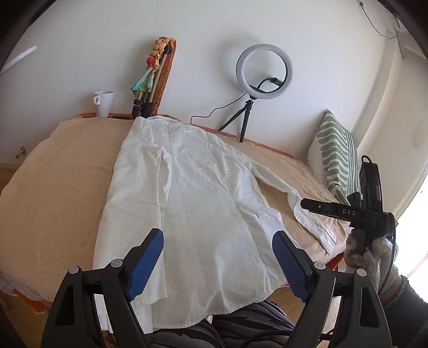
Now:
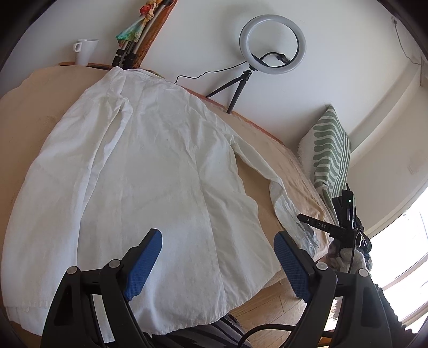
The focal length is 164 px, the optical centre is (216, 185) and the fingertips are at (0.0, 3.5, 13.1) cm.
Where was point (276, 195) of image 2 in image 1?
[294, 203]
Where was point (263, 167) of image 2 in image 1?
[279, 183]
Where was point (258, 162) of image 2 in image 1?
[274, 180]
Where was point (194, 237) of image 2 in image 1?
[240, 240]
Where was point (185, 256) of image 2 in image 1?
[237, 253]
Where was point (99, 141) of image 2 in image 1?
[157, 184]
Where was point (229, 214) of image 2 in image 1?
[261, 222]
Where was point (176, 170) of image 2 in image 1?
[217, 198]
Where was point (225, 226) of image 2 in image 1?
[260, 231]
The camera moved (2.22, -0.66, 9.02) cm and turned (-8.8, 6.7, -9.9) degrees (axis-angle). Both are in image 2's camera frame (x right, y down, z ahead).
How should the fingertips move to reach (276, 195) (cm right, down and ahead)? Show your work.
In image 1: (294, 203)
Lens distortion: small
With the camera's turn undone = (294, 203) rotated by (8.8, -6.7, 9.9) degrees = (269, 188)
Disparity in x = 269 - 276 = -7 px, too small to triangulate
Depth ≈ 34.1 cm
Right of the camera ≈ 13.2 cm
Down from the camera ≈ 2.2 cm
Offset = (right, down, depth) - fingertips = (13.2, 2.2, 34.1) - (0.0, 3.5, 13.1) = (13.2, -1.3, 21.0) cm
If I closed now, would that point be between the fingertips? no
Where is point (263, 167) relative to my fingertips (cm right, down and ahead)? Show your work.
In image 1: (279, 183)
Lens distortion: small
With the camera's turn undone = (279, 183) rotated by (8.8, -6.7, 9.9) degrees = (260, 167)
Disparity in x = 260 - 263 = -3 px, too small to triangulate
Depth ≈ 35.4 cm
Right of the camera ≈ 10.5 cm
Down from the camera ≈ -4.0 cm
Offset = (right, down, depth) - fingertips = (10.5, -4.0, 35.4) - (0.0, 3.5, 13.1) = (10.5, -7.5, 22.3) cm
If I closed now, would that point be between the fingertips? no
